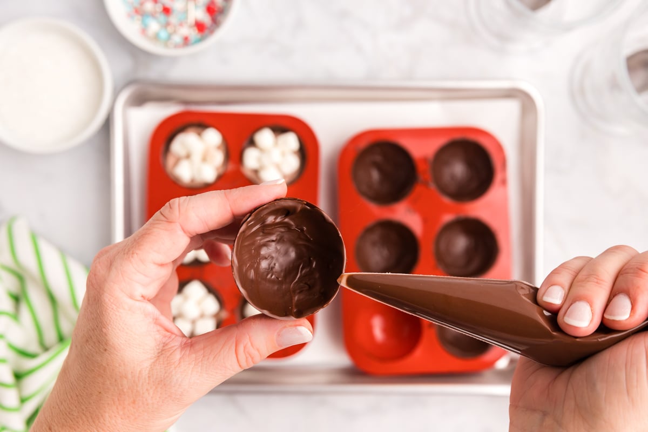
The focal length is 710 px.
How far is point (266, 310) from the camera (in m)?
0.511
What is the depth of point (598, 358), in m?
0.505
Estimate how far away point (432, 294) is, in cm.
48.7
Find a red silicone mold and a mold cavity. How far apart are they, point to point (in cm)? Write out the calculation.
Red silicone mold: at (422, 256), depth ≈ 68.0 cm
Mold cavity: at (386, 332), depth ≈ 70.2 cm
Gap in the image plane ≈ 8.3 cm
Depth gap = 70.2 - 68.0 = 2.2 cm
Distance = sqrt(gap in the image plane^2 + depth gap^2) = sqrt(8.3^2 + 2.2^2) = 8.6 cm
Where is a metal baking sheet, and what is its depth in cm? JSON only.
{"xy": [328, 103], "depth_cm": 72.0}
